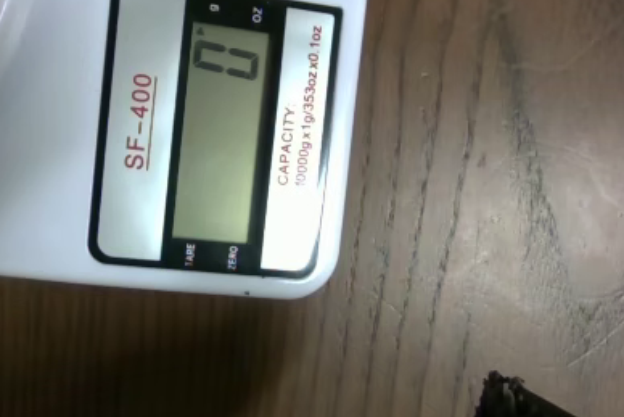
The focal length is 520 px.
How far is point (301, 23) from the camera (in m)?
0.13
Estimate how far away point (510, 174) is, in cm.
15.1
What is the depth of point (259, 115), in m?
0.13
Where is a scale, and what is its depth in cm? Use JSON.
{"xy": [137, 148], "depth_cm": 12.4}
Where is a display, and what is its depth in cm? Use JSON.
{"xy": [225, 84], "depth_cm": 12.7}
